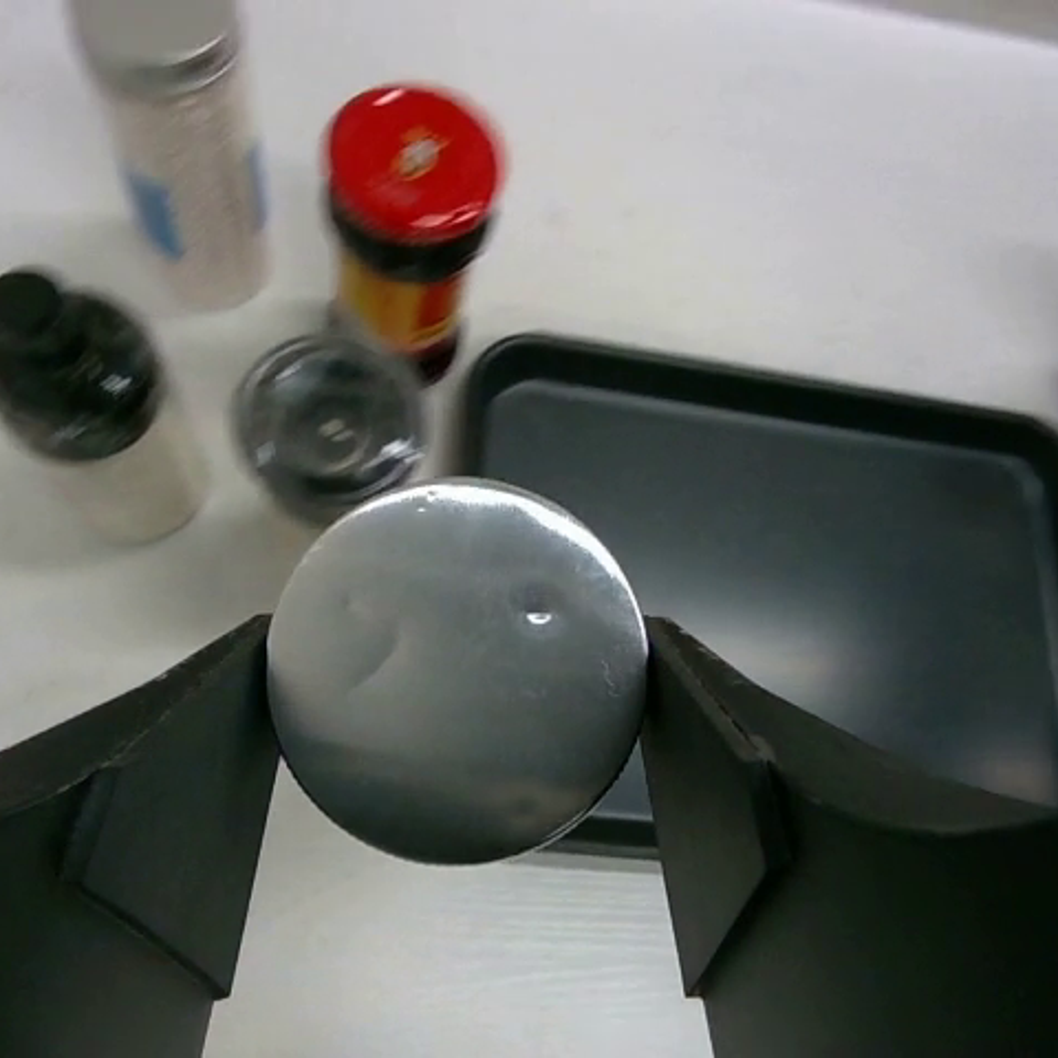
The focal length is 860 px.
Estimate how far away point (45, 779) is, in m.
0.079
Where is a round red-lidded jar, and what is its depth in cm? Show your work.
Position in the image: (413, 159)
Edges: (330, 209), (480, 246)
Span in the image = sqrt((480 - 330)^2 + (246 - 209)^2) = 154 px
Physical span: about 5.6 cm
Depth = focal length * physical span / span in the image = 860 * 5.6 / 154 = 31.3 cm
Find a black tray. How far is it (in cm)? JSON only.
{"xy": [880, 552], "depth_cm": 43.9}
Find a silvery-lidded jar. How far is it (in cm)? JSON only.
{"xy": [164, 65], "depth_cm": 28.7}
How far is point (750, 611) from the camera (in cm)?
41.8
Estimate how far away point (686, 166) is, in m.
0.496
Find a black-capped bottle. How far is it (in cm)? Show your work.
Position in the image: (76, 386)
Edges: (33, 453), (153, 346)
Span in the image = sqrt((153 - 33)^2 + (453 - 346)^2) = 161 px
Physical span: about 5.4 cm
Depth = focal length * physical span / span in the image = 860 * 5.4 / 161 = 28.8 cm
